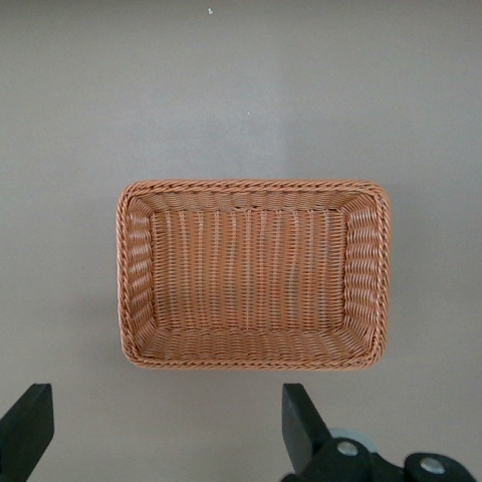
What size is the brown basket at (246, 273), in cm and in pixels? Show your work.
True size ≈ 33.5 cm
Opposite edges: (118, 274), (388, 274)
Apparent size = 388 - 118 = 270 px
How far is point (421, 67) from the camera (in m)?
0.519
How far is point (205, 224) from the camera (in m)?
0.544
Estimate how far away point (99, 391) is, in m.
0.576
